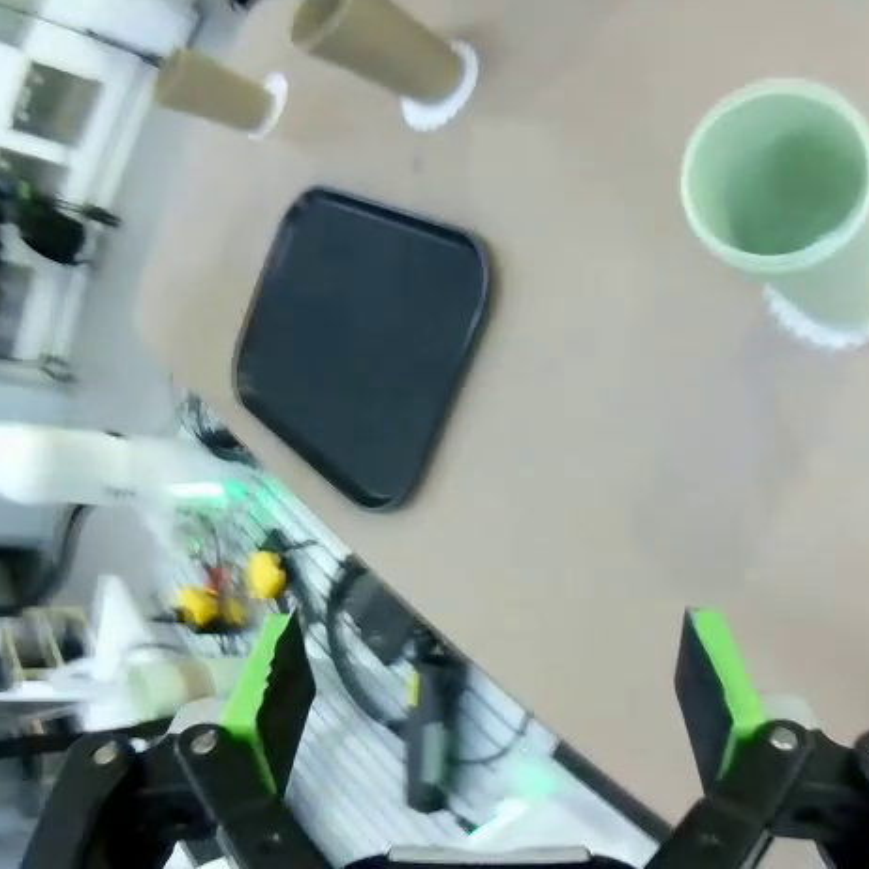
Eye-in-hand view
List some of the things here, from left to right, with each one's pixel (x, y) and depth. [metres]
1. brown cup: [189, 81], 0.706 m
2. white coaster: [275, 83], 0.825 m
3. black tray: [363, 324], 0.642 m
4. white coaster: [422, 117], 0.621 m

